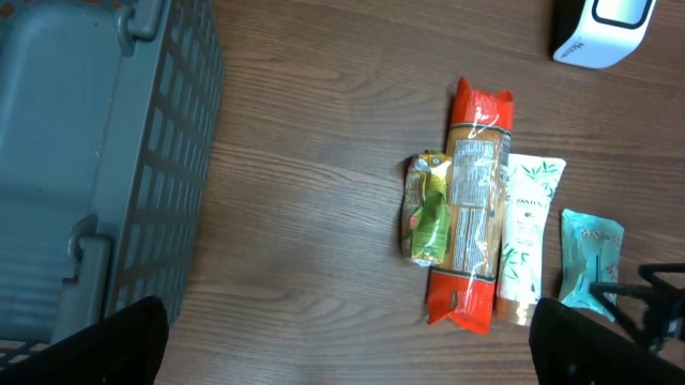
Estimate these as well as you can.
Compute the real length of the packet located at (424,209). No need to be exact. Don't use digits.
one hundred twenty-eight millimetres

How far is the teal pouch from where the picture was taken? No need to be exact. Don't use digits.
four hundred forty-one millimetres

